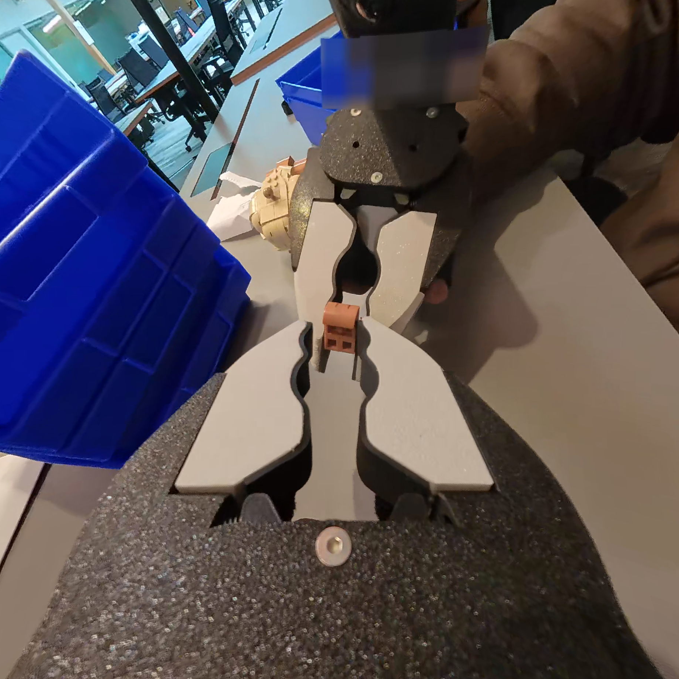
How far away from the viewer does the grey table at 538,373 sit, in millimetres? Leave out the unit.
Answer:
188
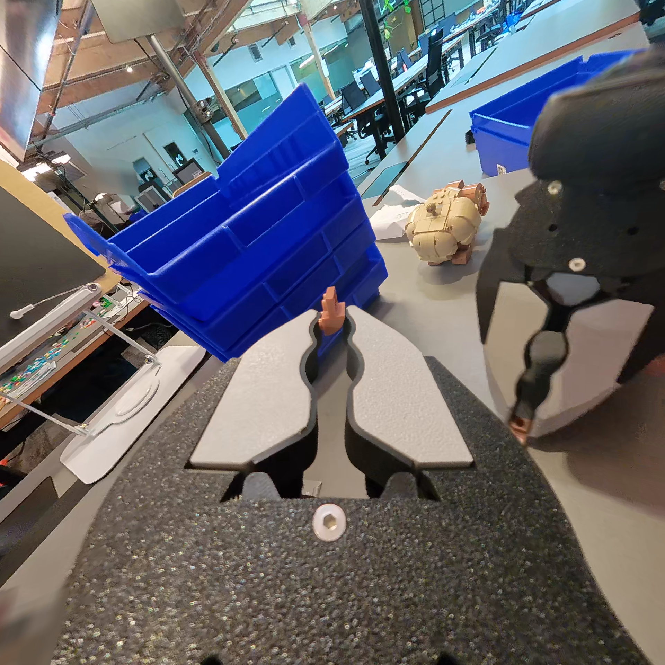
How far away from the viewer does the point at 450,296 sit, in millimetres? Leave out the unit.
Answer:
311
